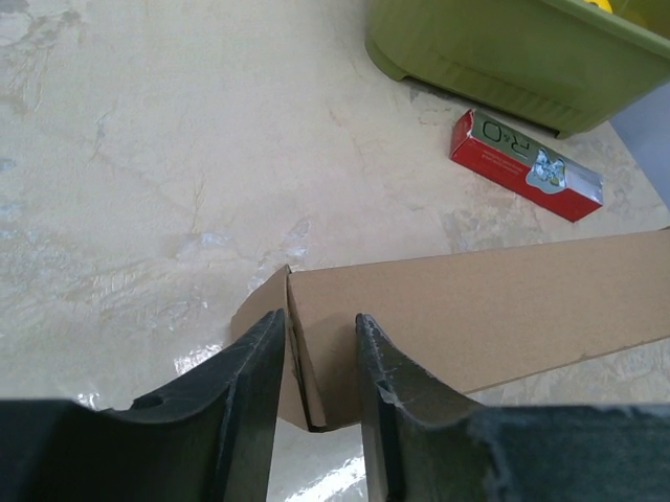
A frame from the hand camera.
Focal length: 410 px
Can you tell how far the small red carton at (x=523, y=168) is from the camera? No need to be exact. Write numbers in words. eighteen inches
Given the spot at (x=288, y=456) and the spot at (x=493, y=240), return the one farther from the camera. the spot at (x=493, y=240)
Say which is nearer to the lens: the spot at (x=182, y=41) or the spot at (x=223, y=243). the spot at (x=223, y=243)
How far does the spot at (x=362, y=70) sit from the small red carton at (x=523, y=168)? No need to be exact. Write numbers in words. nine inches
distance camera the spot at (x=559, y=50)
No need to be exact. Write numbers in words. sixteen inches
Using depth, how far is the spot at (x=231, y=338) from the spot at (x=493, y=240)? No need to be exact. Write numbers in words. twelve inches
